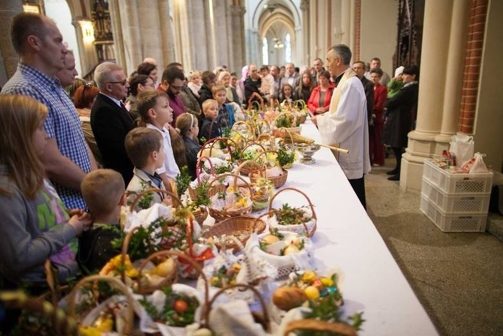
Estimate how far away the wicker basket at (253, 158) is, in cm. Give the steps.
Opposite edges: (253, 142), (253, 177)
Physical span ≈ 32.5 cm
Span in the image = 177 − 142 = 35 px
Focal length ≈ 340 px
Distance = focal length × physical span / span in the image = 340 × 32.5 / 35 = 315.7 cm
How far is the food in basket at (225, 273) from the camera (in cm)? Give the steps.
Opposite edges: (209, 278), (240, 269)
Physical span ≈ 13.5 cm
Span in the image = √((240 − 209)² + (278 − 269)²) = 32 px
Distance = focal length × physical span / span in the image = 340 × 13.5 / 32 = 143.4 cm
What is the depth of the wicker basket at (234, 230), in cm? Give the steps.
Opposite edges: (203, 235), (265, 223)
Physical span ≈ 38.0 cm
Span in the image = √((265 − 203)² + (235 − 223)²) = 63 px
Distance = focal length × physical span / span in the image = 340 × 38.0 / 63 = 205.1 cm
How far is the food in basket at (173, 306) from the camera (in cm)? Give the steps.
Opposite edges: (138, 299), (195, 318)
Physical span ≈ 21.8 cm
Span in the image = √((195 − 138)² + (318 − 299)²) = 60 px
Distance = focal length × physical span / span in the image = 340 × 21.8 / 60 = 123.5 cm
